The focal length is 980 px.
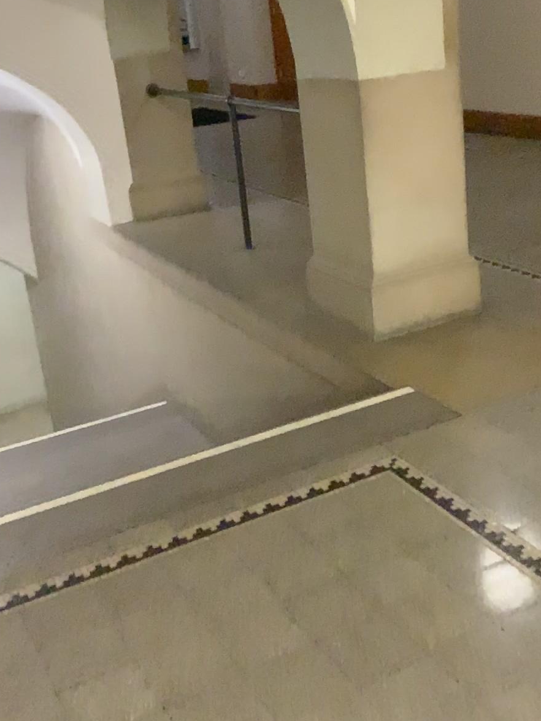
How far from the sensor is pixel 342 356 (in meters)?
4.35

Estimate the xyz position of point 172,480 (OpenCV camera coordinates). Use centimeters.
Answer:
(-33, 41, 337)

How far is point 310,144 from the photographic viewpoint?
4.48 m

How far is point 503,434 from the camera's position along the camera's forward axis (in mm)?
3378

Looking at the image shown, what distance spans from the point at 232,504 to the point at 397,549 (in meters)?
0.60

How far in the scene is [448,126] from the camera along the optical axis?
429 cm

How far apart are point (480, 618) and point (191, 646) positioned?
0.73m

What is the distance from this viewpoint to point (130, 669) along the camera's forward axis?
2.46 meters

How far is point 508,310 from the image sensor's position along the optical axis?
4.50 m

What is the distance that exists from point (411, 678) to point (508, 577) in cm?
46

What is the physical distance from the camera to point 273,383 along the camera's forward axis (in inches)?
191

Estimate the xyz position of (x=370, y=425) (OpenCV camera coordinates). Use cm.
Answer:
(36, 24, 357)

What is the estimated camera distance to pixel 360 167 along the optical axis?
4156 mm

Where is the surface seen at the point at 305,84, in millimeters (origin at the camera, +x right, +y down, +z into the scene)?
(158, -1240, 4329)

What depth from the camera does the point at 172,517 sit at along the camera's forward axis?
3.08 meters
